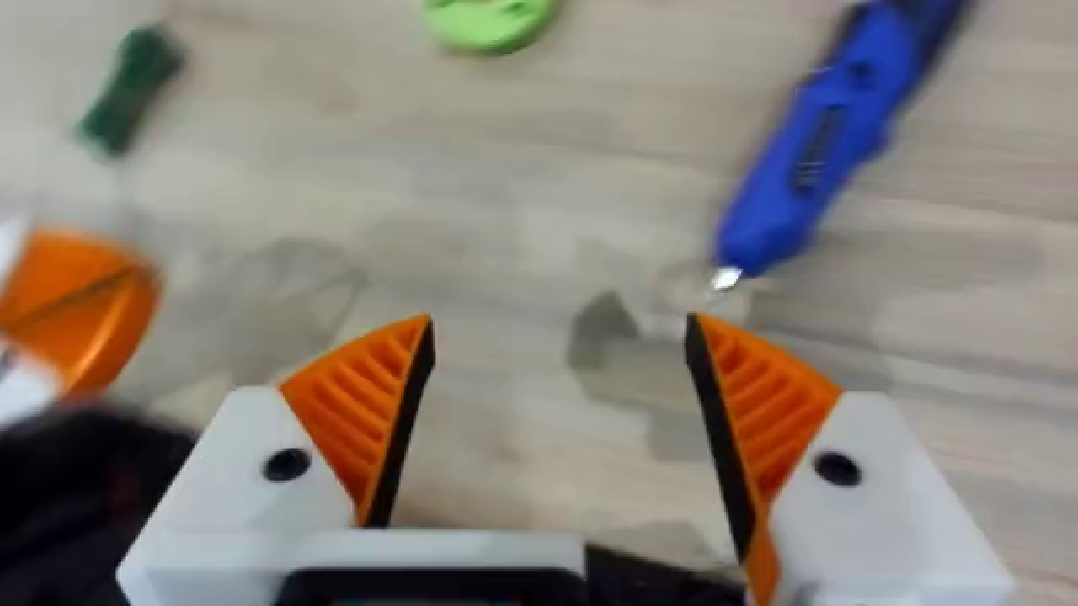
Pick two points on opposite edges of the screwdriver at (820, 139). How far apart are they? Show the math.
Real size ~ 4.9 cm
Opposite edges: (781, 116), (861, 164)
Size in pixels = sqrt((861 - 781)**2 + (164 - 116)**2) = 93 px
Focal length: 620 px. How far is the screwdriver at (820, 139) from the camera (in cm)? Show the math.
Depth = focal length * real size / size in pixels = 620 * 4.9 / 93 = 32.7 cm
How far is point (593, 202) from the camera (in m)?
0.39
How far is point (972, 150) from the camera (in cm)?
33.9
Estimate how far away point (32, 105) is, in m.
0.50
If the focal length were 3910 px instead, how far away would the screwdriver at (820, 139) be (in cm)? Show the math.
Depth = focal length * real size / size in pixels = 3910 * 4.9 / 93 = 206.0 cm
